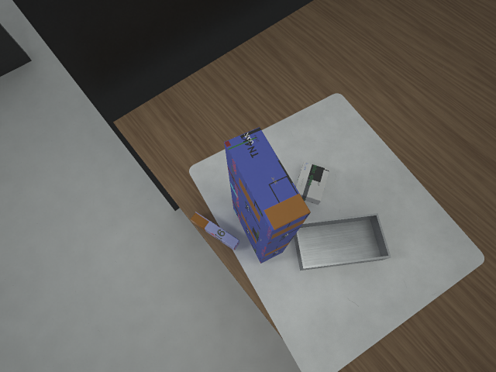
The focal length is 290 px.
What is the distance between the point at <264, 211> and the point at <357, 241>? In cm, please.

27.7

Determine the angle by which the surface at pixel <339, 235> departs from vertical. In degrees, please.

90

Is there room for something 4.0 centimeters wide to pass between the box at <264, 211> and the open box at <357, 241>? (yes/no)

no

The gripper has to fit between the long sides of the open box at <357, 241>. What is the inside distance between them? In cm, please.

6.5

